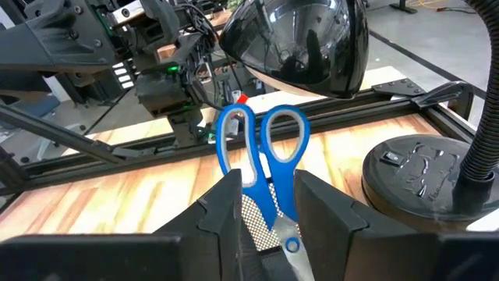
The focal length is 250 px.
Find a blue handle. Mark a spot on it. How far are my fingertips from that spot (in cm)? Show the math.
Where the fingertips would meet: pixel (272, 181), depth ~ 10.9 cm
Blue handle: pixel (283, 166), depth ~ 19.3 cm
Forward = object depth - fingertip depth = 19.3 - 10.9 = 8.4 cm
Right of the fingertips ~ 1.7 cm
Down from the fingertips ~ 0.3 cm
Total distance = sqrt(forward**2 + right**2 + down**2) = sqrt(8.4**2 + 1.7**2 + 0.3**2) = 8.6 cm
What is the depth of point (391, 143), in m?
0.30
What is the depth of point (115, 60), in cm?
20.1
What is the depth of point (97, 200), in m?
0.41
